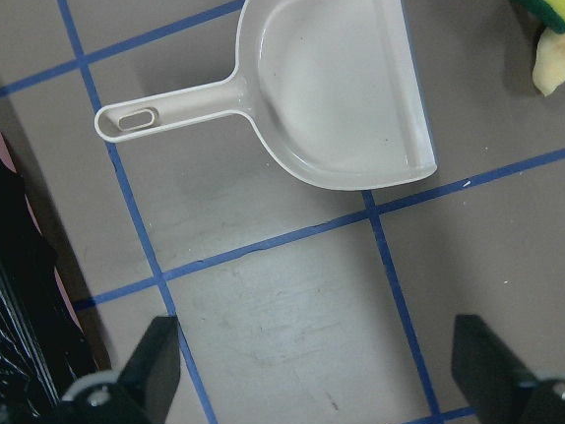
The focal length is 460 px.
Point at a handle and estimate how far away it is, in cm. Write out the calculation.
Pixel: (130, 120)
Edge pixels: (96, 127), (244, 92)
Size in the image = √((244 − 96)² + (127 − 92)²) = 152 px
Real size ≈ 12.9 cm
Depth = focal length × real size / size in the image = 460 × 12.9 / 152 = 39.0 cm
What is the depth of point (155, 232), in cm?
48.7
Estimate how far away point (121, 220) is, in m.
0.487
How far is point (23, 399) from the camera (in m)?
0.467
